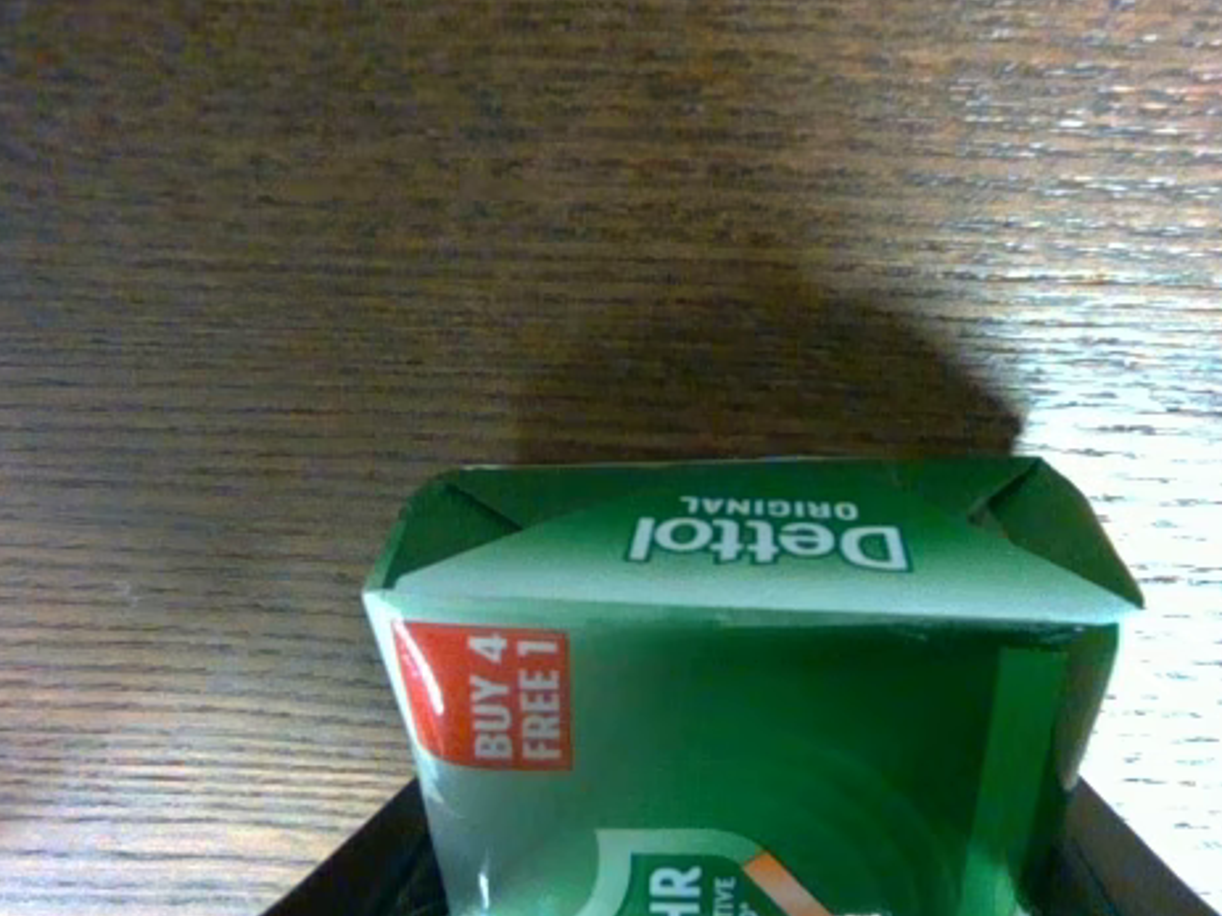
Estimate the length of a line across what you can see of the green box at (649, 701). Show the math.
Real size ≈ 4.9 cm
Edge pixels: (403, 704), (1100, 697)
Size in the image = sqrt((1100 - 403)^2 + (704 - 697)^2) = 697 px
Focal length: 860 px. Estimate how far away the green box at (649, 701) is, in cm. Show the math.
Distance from the camera = focal length * real size / size in the image = 860 * 4.9 / 697 = 6.0 cm
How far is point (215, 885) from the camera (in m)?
0.110
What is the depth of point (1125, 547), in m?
0.085
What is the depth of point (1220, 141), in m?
0.069
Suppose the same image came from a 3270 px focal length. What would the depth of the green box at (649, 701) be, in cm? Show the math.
Distance from the camera = focal length * real size / size in the image = 3270 * 4.9 / 697 = 23.0 cm
